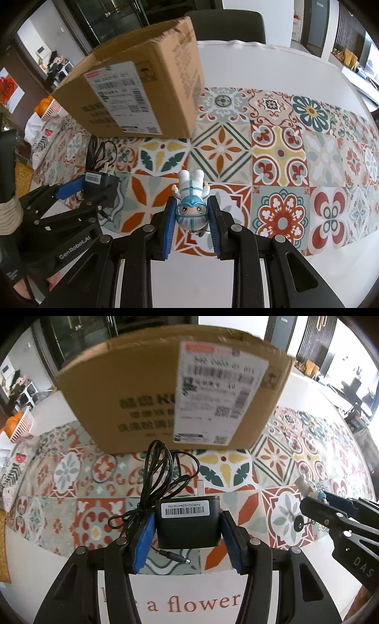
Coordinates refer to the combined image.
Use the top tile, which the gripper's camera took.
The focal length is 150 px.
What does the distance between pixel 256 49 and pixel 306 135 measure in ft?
1.086

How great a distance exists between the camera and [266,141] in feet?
0.651

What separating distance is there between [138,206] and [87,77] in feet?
0.614

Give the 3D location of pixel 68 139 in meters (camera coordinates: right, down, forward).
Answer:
(-0.370, -0.071, 0.319)

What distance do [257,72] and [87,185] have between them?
15.51 inches

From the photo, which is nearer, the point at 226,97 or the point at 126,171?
the point at 126,171

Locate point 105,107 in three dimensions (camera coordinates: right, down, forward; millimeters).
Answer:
(-119, -78, 166)

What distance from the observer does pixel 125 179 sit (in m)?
0.220

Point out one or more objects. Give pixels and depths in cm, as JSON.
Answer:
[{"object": "astronaut figurine", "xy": [192, 197], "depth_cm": 10.9}]

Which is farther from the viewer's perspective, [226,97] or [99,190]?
[226,97]

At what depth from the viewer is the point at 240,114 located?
0.739 ft

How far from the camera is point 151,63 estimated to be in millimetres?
103

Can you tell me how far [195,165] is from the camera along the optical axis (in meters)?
0.206

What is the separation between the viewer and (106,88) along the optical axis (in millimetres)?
132

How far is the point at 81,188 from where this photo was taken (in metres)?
0.160

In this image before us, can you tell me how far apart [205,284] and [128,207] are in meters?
0.157

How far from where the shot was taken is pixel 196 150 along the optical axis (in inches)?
8.47

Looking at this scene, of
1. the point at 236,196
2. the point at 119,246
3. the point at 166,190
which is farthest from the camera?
the point at 166,190
